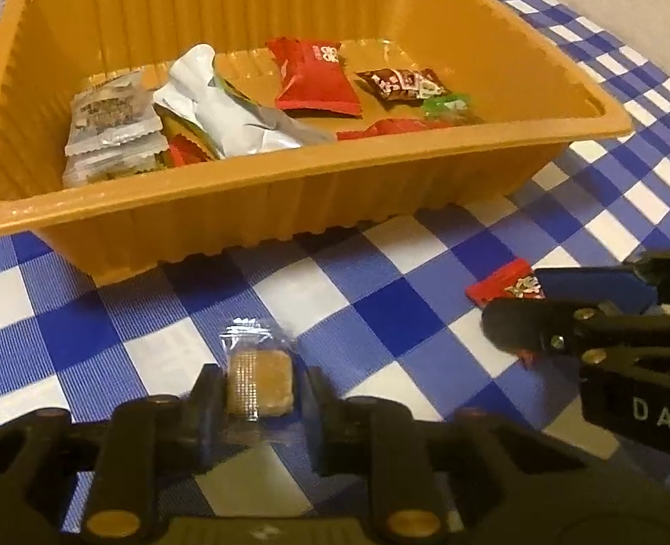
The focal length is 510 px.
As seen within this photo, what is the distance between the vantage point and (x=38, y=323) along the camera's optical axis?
0.560 feet

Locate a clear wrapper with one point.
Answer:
(259, 382)

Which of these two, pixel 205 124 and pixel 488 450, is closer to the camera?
pixel 488 450

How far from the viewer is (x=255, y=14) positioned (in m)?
0.291

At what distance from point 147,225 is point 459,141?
0.359 ft

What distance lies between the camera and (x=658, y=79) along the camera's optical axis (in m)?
0.400

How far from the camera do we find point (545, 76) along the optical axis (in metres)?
0.233

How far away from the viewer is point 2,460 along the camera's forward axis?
0.070 metres

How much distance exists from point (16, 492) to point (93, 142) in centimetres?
16.7

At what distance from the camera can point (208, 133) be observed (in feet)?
0.745

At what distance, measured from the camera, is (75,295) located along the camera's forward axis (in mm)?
181

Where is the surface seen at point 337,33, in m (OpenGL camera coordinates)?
(0.005, 0.160, -0.320)

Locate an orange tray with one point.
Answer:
[209, 209]

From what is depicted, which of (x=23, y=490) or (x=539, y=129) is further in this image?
(x=539, y=129)

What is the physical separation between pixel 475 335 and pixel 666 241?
0.512 ft

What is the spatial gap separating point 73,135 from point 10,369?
4.02 inches

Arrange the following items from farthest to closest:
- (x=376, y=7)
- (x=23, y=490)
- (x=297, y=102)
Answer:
(x=376, y=7), (x=297, y=102), (x=23, y=490)

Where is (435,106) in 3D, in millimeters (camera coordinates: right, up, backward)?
(57, 91, -270)

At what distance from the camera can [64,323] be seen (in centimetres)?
17.3
